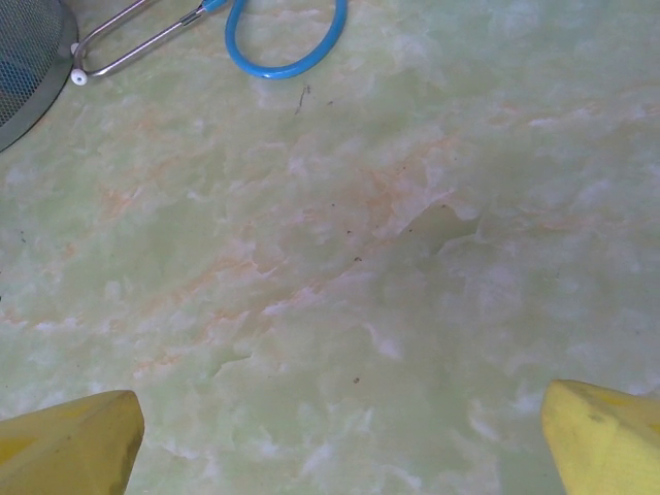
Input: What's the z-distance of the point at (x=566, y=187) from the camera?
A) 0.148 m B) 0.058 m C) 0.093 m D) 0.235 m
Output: D)
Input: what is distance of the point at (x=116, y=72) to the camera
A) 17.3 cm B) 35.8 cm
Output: B)
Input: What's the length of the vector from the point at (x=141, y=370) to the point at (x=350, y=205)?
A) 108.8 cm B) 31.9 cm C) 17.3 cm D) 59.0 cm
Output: C)
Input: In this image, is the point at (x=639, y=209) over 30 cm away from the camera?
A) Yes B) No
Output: B)
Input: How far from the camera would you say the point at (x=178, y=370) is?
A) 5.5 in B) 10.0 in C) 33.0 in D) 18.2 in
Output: B)
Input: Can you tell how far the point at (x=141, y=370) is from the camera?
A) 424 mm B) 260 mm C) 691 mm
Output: B)
